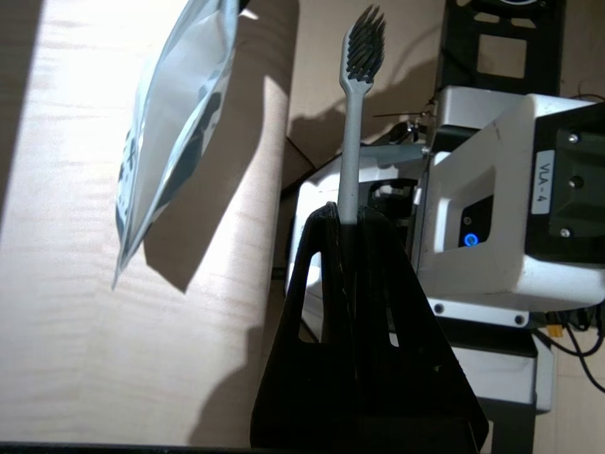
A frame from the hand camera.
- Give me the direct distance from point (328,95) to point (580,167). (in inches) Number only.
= 38.5
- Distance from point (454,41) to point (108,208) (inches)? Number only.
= 17.5
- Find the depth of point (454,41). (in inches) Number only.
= 20.0
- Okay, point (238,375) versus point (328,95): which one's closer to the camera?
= point (238,375)
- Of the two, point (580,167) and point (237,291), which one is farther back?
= point (237,291)
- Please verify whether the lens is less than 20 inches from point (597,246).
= Yes.
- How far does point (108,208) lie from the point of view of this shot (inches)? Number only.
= 13.1
